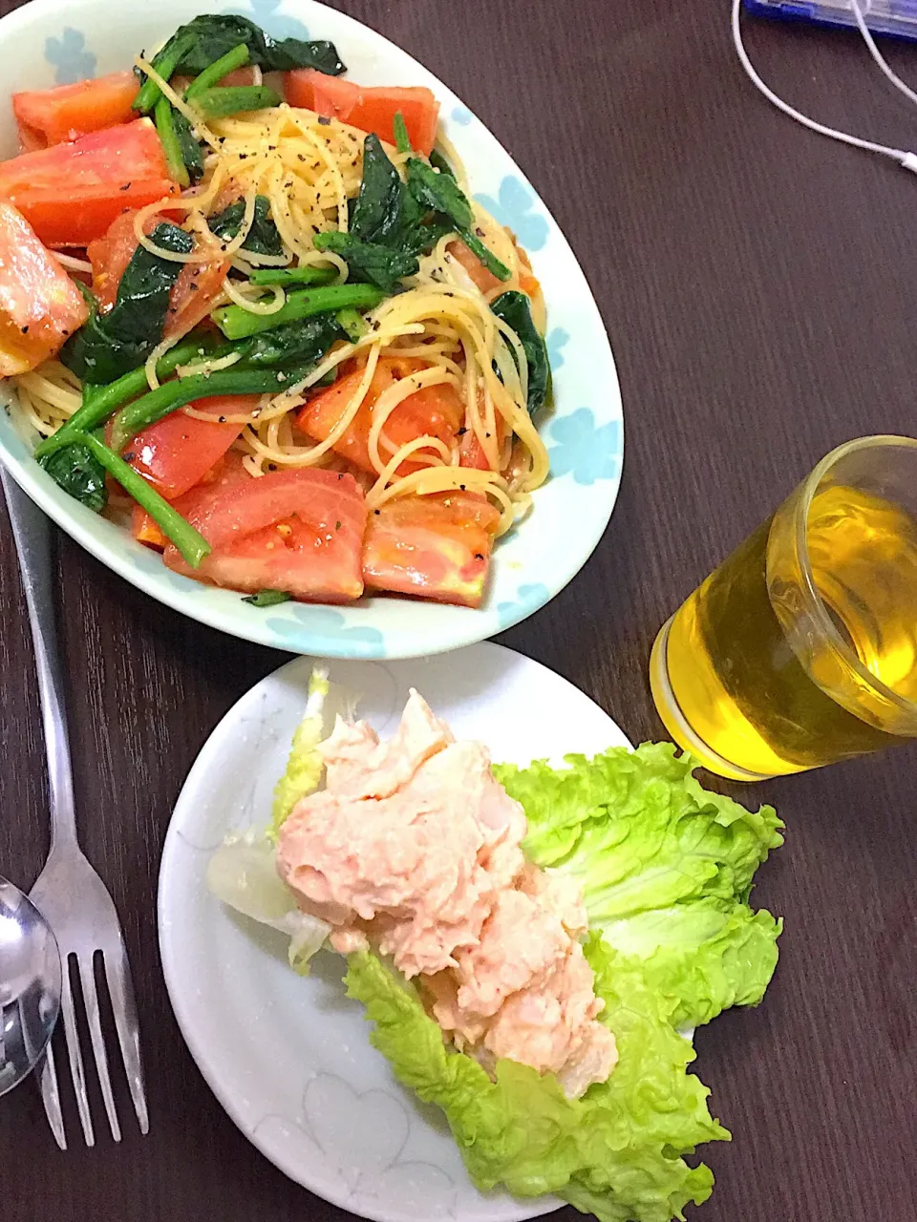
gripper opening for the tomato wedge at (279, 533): 3.3 cm
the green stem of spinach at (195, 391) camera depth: 37.8 cm
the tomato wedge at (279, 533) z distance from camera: 37.6 cm
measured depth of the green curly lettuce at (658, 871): 37.9 cm
